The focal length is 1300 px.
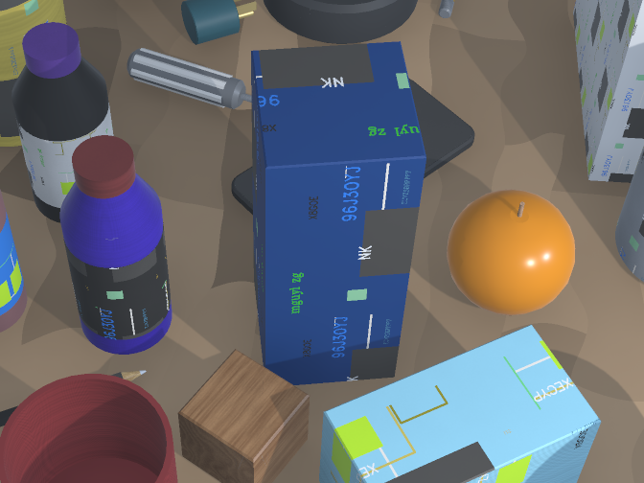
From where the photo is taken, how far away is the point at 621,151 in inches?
31.11

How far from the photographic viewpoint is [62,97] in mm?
704

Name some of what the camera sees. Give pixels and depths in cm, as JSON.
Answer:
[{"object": "screwdriver", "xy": [187, 79], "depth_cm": 83.1}, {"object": "plug", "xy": [214, 18], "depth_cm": 85.9}, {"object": "box", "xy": [333, 208], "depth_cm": 59.6}, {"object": "block", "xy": [243, 423], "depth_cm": 64.5}]

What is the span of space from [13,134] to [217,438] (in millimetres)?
266

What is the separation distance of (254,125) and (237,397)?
13.7cm

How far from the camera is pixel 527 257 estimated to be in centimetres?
70.0

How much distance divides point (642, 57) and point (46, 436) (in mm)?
382

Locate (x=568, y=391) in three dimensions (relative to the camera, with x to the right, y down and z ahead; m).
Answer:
(0.120, 0.073, 0.635)

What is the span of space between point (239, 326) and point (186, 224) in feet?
0.264

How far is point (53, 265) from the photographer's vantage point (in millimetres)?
759

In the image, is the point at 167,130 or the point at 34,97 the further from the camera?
the point at 167,130

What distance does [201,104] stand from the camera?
2.763 ft

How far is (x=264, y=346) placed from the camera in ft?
2.283

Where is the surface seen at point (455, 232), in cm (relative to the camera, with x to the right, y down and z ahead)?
(7.4, -0.5, 72.4)

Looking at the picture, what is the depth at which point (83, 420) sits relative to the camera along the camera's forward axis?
0.647 metres

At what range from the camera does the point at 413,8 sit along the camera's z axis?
89.4cm
